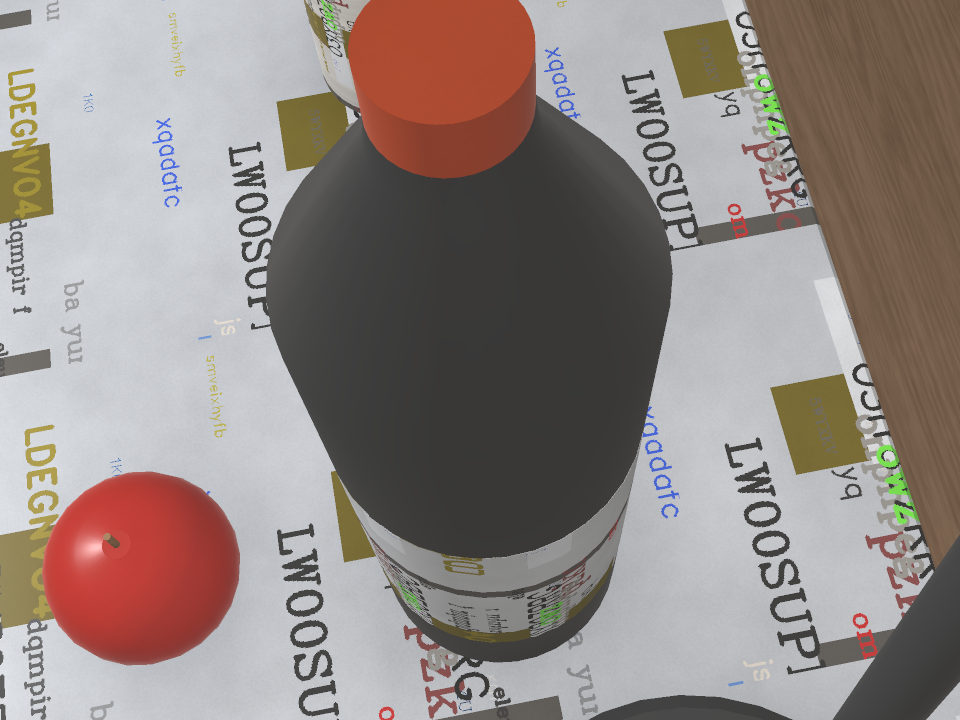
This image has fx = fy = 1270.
**Question:** Is the camera closer to the point at [344, 94] than to the bottle near [474, 326]?
**Answer:** Nope

**Question:** I'd like the distance from the camera to the point at [338, 606].
**Answer:** Approx. 483 mm

**Question:** what is distance of the point at [178, 579] to the camera
**Answer:** Approx. 432 mm

**Question:** How far does the point at [122, 440] lie from the point of view of this shot?
**Answer:** Approx. 513 mm

**Question:** So how far away from us is the point at [632, 265] in this picture?
**Answer:** Approx. 255 mm

**Question:** Which one is closer to the lens, the point at [498, 361] or the point at [222, 92], in this image?
**Answer:** The point at [498, 361]

**Question:** how far between the bottle near [474, 326] and the point at [222, 92]
**Answer:** Approx. 378 mm

